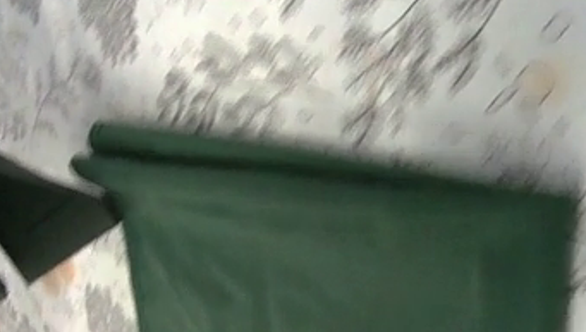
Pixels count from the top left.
distance from camera to pixel 349,2	22cm
pixel 476,205 depth value	19cm
est. distance pixel 476,205 to pixel 181,243	16cm
pixel 91,38 distance from viewpoint	36cm
pixel 253,74 observed depth	26cm
camera range to pixel 286,313	27cm
measured distance pixel 473,169 to pixel 253,74	10cm
pixel 181,243 camera distance	32cm
